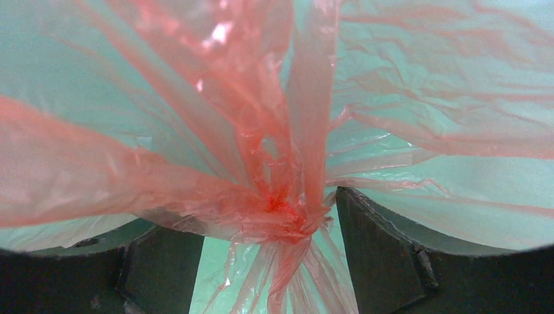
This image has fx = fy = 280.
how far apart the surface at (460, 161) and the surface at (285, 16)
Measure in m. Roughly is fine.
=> 0.15 m
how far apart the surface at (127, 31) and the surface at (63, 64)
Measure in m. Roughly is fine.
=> 0.04 m
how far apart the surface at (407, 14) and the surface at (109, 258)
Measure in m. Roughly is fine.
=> 0.20 m
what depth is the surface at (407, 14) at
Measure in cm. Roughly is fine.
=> 18 cm
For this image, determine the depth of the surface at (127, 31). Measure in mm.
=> 187 mm
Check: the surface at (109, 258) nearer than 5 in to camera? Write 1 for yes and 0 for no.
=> 1
